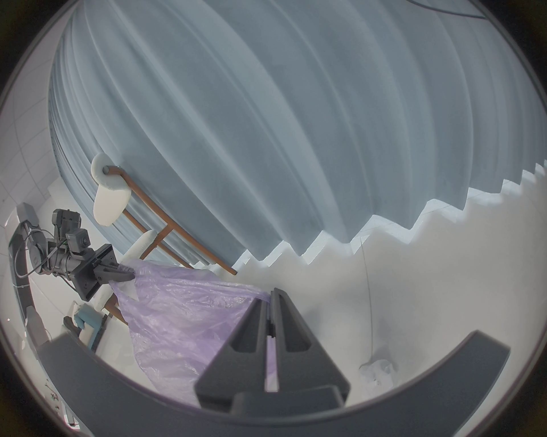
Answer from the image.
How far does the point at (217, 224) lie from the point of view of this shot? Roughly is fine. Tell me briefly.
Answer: Seen from the camera, the point at (217, 224) lies at a depth of 0.63 meters.
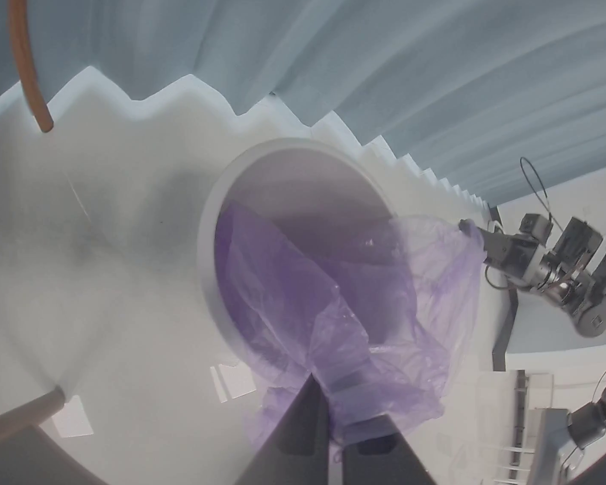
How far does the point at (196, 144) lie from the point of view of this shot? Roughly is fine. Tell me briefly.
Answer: Seen from the camera, the point at (196, 144) lies at a depth of 0.38 meters.
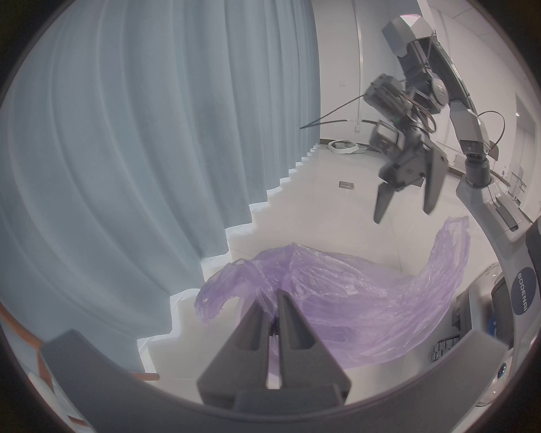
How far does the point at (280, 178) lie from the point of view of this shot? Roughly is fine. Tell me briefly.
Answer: Seen from the camera, the point at (280, 178) lies at a depth of 1.13 meters.
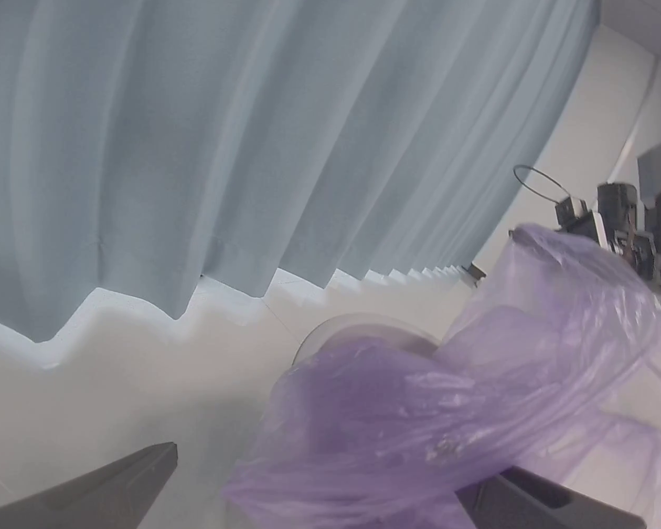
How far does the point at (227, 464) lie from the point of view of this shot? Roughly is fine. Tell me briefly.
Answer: Seen from the camera, the point at (227, 464) lies at a depth of 0.25 meters.
